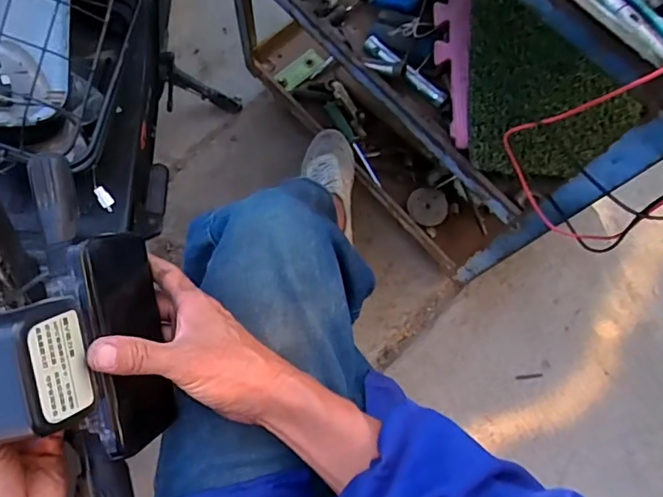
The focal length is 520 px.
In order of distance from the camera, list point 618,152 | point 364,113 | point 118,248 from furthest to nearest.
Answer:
point 364,113
point 618,152
point 118,248

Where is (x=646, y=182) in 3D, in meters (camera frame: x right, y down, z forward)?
(0.672, -0.142, 1.196)

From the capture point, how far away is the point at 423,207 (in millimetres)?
1011

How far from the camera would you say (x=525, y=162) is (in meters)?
0.696

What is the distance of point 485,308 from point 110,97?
76.3 centimetres

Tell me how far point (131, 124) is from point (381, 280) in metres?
0.551

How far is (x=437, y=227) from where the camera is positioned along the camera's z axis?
39.62 inches

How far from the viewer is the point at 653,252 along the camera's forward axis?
3.488 ft

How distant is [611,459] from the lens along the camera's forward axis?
98.5cm

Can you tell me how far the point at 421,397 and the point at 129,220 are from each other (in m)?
0.612

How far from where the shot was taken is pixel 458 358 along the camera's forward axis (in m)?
1.013

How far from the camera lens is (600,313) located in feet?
3.451

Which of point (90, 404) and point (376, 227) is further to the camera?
point (376, 227)

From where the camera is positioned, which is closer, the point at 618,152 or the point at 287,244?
the point at 287,244

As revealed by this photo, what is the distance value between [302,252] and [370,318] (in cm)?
63.3

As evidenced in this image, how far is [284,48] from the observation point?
108.8 centimetres

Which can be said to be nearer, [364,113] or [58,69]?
[58,69]

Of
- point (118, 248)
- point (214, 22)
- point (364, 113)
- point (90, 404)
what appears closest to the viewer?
point (90, 404)

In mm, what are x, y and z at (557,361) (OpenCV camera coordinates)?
(421, 215, 1031)

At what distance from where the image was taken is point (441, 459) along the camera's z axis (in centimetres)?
33.7

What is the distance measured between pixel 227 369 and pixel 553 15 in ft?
1.245

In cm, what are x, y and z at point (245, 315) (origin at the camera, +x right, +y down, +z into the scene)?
(-7.2, 5.6, 42.8)

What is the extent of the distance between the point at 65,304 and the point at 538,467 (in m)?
0.915
